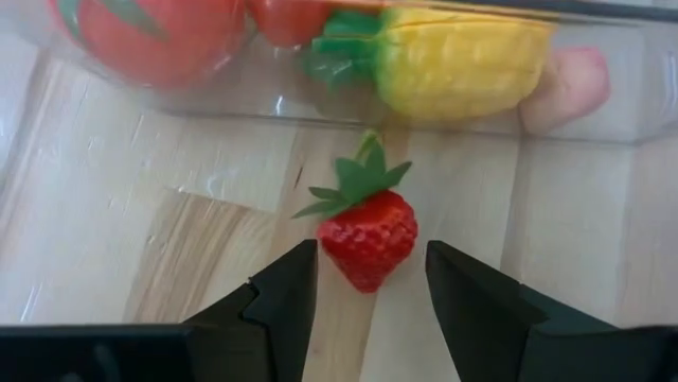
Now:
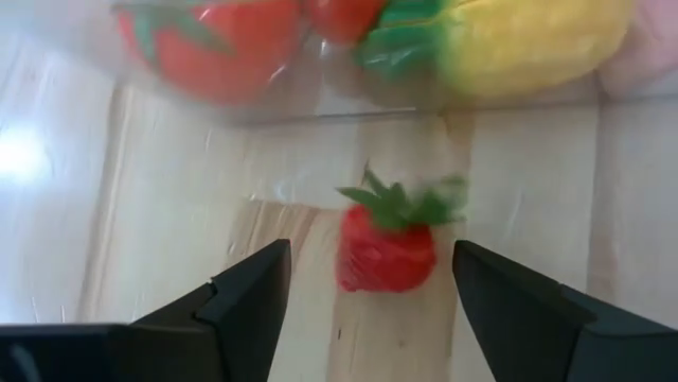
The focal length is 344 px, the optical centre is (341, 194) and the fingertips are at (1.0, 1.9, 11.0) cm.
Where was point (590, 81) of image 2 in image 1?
[515, 116]
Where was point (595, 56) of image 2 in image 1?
[515, 94]
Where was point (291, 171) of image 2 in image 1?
[224, 167]
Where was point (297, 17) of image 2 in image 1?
[245, 12]
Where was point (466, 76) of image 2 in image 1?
[399, 95]
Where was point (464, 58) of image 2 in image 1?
[397, 77]
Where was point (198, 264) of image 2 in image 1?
[113, 254]
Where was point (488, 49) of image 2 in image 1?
[419, 72]
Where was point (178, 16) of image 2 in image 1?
out of view
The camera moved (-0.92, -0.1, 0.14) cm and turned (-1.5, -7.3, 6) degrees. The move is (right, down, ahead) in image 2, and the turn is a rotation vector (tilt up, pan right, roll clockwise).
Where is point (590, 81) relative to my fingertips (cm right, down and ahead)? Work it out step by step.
Same point in image 1: (515, 116)
Lens distortion: small, but the parallax is too slight for a reliable depth
Depth ≈ 12.7 cm
Right of the camera = (x - centre x) * depth / focal length = (590 - 341) * 12.7 / 344 = 9.2 cm
Down from the camera = (y - centre y) * depth / focal length = (81 - 194) * 12.7 / 344 = -4.2 cm
Offset = (right, down, depth) - fingertips = (9.2, -4.2, 12.7) - (1.0, 1.9, 11.0) = (8.2, -6.1, 1.7) cm
Between the fingers? no
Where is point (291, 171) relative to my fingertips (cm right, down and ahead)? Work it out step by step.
Same point in image 1: (224, 167)
Lens distortion: small
Corrected for the turn = (224, 167) rotated by (1.5, 7.3, -6) degrees = (268, 169)
Shift in x = 268 - 291 = -23 px
Pixels from centre = 268 - 341 = -73 px
Depth = (focal length * move right - pixels from centre * move ahead) / shift = (344 * (-0.92) - (-73) * 0.14) / (-23) = (-316.48 - (-10.22)) / (-23) = -306.26 / (-23) = 13.3 cm
Right of the camera = (x - centre x) * depth / focal length = (291 - 341) * 13.3 / 344 = -1.9 cm
Down from the camera = (y - centre y) * depth / focal length = (171 - 194) * 13.3 / 344 = -0.9 cm
Offset = (right, down, depth) - fingertips = (-1.9, -0.9, 13.3) - (1.0, 1.9, 11.0) = (-2.9, -2.8, 2.3) cm
Between the fingers? no
